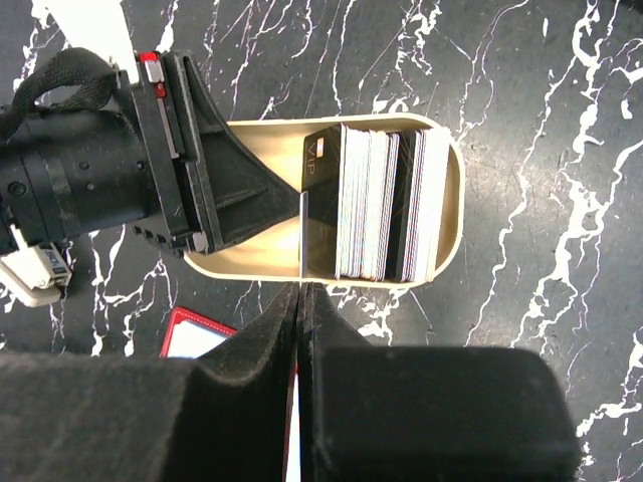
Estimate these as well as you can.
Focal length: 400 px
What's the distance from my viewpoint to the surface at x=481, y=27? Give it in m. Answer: 0.246
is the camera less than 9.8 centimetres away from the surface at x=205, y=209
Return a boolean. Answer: False
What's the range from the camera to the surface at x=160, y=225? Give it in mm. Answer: 195
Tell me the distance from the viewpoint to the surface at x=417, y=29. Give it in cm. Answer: 25.6
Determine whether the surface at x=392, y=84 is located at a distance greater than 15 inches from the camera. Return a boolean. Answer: False
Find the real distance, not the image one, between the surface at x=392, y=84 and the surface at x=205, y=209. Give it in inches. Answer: 6.0
